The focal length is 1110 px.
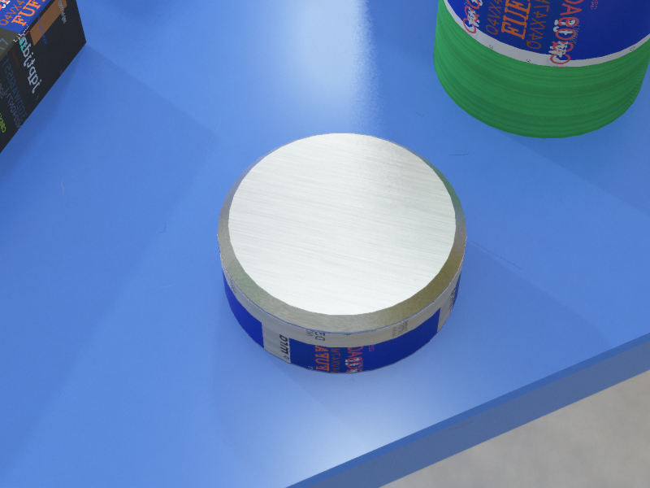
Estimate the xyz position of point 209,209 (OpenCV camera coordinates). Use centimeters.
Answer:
(-4.4, -1.3, 42.5)

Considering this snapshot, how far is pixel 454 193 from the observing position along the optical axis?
0.388 metres

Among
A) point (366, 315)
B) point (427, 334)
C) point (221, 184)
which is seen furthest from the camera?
point (221, 184)

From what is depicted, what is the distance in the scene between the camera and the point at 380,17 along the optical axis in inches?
19.13

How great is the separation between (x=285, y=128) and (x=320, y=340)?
0.117 metres

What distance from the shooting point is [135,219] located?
0.422m

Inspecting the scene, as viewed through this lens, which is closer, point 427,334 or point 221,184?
point 427,334

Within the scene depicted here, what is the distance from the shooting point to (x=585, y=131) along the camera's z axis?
0.445 metres

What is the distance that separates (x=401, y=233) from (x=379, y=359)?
4.3 cm

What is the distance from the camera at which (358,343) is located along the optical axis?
0.362 metres

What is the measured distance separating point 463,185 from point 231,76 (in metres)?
0.110

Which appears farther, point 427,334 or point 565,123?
point 565,123

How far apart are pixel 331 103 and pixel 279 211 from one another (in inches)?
3.59

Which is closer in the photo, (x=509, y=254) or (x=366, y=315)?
(x=366, y=315)

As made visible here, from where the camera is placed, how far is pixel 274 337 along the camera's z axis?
0.371 meters

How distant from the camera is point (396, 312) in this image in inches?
14.09

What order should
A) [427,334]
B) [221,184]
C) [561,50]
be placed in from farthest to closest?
[221,184] → [561,50] → [427,334]

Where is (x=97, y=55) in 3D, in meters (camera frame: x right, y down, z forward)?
(-0.097, -0.080, 0.473)

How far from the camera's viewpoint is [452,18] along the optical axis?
42.8cm

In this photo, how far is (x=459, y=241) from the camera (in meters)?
0.374

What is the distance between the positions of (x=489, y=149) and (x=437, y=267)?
93 millimetres

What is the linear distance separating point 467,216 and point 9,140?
0.602 feet

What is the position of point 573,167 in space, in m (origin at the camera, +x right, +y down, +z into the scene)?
(0.097, -0.030, 0.436)
